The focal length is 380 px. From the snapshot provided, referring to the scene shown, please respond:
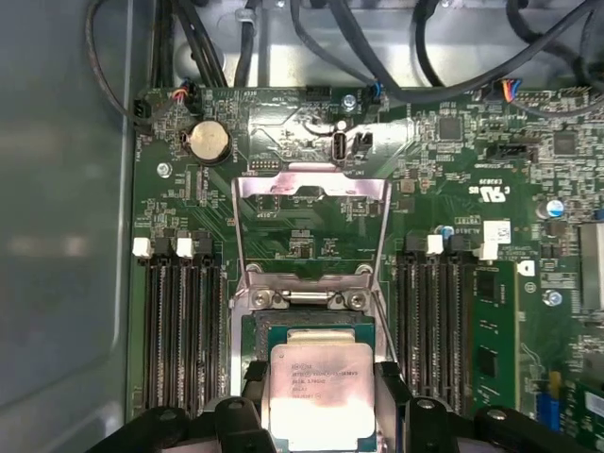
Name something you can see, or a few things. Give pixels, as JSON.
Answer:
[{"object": "cpu cover", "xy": [308, 183]}]

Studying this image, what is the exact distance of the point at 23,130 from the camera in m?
0.119

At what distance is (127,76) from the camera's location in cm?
18.8

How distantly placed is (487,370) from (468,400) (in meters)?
0.023

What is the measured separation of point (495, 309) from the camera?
161mm

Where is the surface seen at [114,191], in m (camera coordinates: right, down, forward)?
(-0.089, -0.019, 0.179)

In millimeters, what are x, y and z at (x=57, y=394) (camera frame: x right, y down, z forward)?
(-91, 61, 138)

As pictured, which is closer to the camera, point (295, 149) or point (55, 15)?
point (55, 15)

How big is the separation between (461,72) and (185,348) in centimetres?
20.7

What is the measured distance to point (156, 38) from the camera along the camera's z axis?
211 mm

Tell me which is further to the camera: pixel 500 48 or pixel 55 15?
pixel 500 48

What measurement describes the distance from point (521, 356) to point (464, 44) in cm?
16.8

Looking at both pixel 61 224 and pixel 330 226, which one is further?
pixel 330 226

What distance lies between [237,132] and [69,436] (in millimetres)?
152

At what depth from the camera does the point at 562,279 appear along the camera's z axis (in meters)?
0.184

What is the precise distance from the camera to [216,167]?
0.191 m

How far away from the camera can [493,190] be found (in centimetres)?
18.8

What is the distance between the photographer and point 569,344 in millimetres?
181
